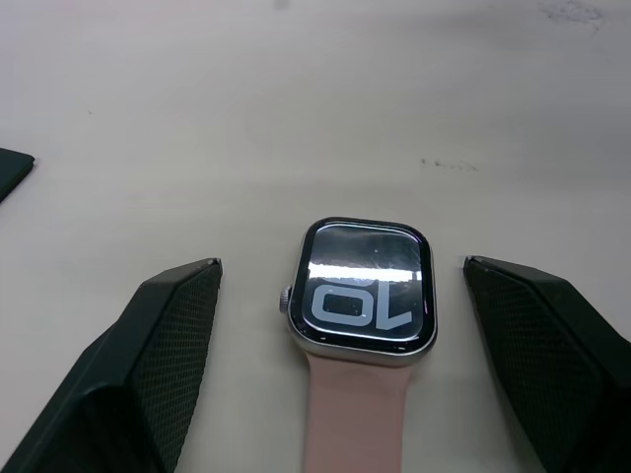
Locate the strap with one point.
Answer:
[354, 425]

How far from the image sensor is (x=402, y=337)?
0.086 metres

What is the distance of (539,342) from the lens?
0.069 m

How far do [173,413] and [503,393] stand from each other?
0.238 feet

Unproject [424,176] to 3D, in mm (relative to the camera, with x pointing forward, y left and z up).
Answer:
(128, -37, 21)

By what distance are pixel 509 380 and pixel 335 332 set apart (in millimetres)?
39

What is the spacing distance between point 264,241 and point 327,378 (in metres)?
0.045

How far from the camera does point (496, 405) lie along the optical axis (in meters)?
0.088

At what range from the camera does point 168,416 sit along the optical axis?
0.222 ft

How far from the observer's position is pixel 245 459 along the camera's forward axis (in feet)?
0.275

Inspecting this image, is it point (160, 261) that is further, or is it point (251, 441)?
point (160, 261)

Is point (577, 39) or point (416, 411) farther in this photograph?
point (577, 39)

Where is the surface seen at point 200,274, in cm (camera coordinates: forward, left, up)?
(8.8, 2.6, -0.8)

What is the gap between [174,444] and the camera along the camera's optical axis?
2.81 inches

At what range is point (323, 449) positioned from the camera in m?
0.083

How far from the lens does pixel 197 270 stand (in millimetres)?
88

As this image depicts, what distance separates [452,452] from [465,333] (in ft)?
0.093
